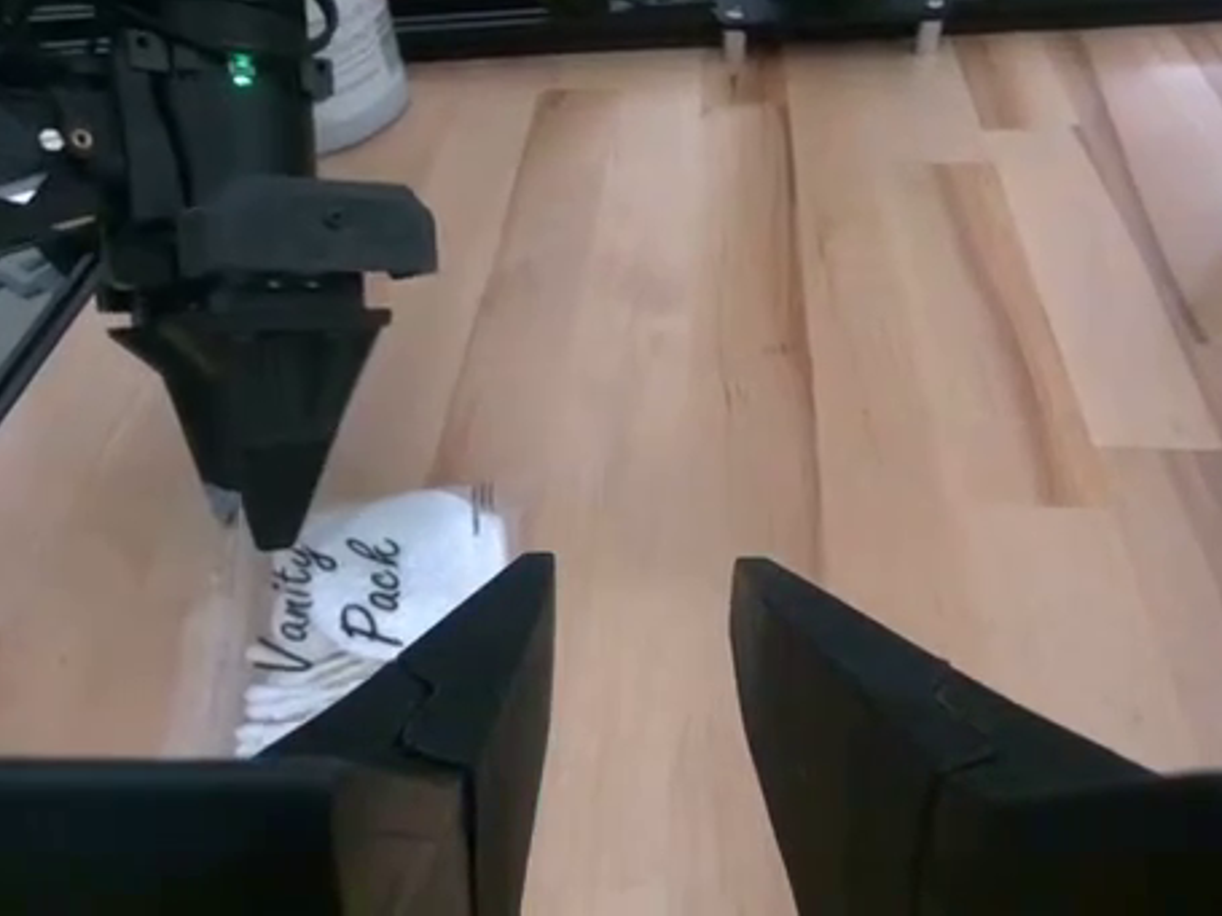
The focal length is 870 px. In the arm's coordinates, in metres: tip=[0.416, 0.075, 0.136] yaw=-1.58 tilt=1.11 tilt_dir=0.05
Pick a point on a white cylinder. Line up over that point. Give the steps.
White cylinder: pixel (366, 100)
Going straight down, the gripper lands at: (688, 910)
Offset right in the picture ≈ -0.139 m
Offset up in the picture ≈ 0.393 m
Picture right, in the arm's axes = (cos(yaw), sin(yaw)) = (cos(-1.58), sin(-1.58)) = (-0.009, -1.000)
Picture up, in the arm's axes = (-sin(yaw), cos(yaw)) = (1.000, -0.009)
Move = offset right * picture right + offset up * picture up = -0.139 * (-0.009, -1.000) + 0.393 * (1.000, -0.009) = (0.394, 0.135) m
New position = tip + move = (0.416, 0.075) + (0.394, 0.135) = (0.810, 0.210) m
Distance to move = sqrt(0.394^2 + 0.135^2) = 0.416 m
Lined up before moving (within 0.02 m)? 0.416 >= 0.02, so no
